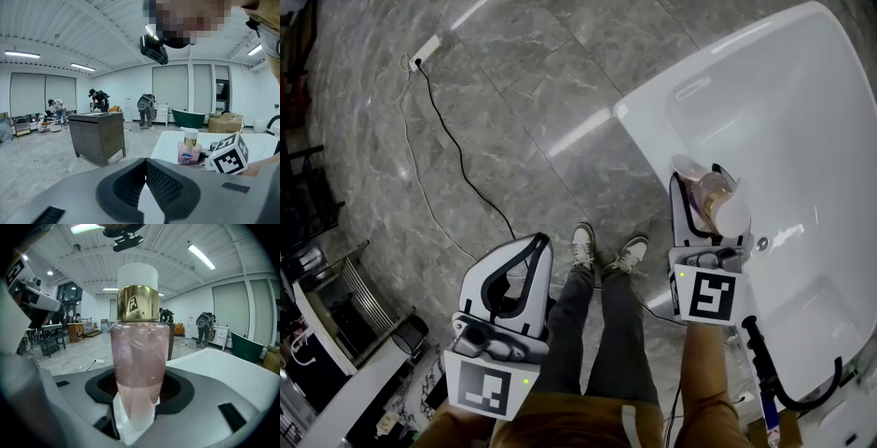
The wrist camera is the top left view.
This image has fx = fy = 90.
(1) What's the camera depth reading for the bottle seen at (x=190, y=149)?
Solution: 0.20m
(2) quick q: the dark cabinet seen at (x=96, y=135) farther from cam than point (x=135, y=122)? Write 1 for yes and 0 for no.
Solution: 0
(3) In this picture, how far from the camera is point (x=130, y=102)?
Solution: 3.88m
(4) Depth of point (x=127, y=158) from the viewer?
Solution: 1.30m
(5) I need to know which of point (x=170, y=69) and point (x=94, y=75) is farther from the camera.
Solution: point (x=94, y=75)
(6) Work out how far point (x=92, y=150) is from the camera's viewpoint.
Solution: 1.01m
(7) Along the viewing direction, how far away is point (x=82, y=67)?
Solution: 2.94m
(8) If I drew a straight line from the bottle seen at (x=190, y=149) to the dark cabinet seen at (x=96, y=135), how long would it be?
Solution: 0.97m
